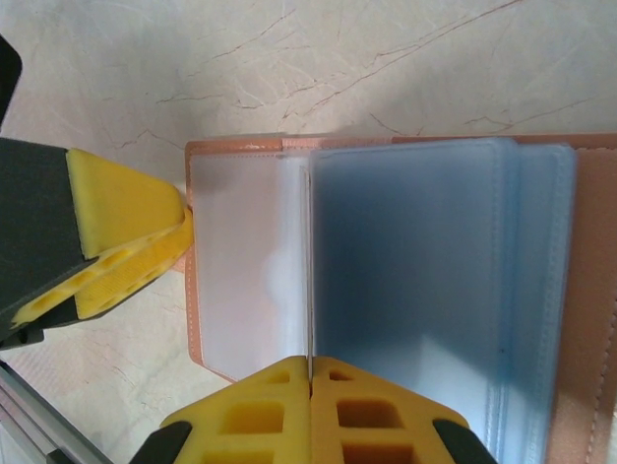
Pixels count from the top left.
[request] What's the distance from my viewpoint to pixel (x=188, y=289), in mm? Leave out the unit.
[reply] 190
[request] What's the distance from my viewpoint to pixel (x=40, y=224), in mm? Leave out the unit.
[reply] 108
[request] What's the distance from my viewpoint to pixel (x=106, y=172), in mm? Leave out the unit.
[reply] 120
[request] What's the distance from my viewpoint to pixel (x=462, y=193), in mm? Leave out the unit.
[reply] 94
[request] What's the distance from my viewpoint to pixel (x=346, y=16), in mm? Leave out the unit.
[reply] 119
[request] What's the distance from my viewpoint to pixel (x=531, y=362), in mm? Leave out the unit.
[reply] 92
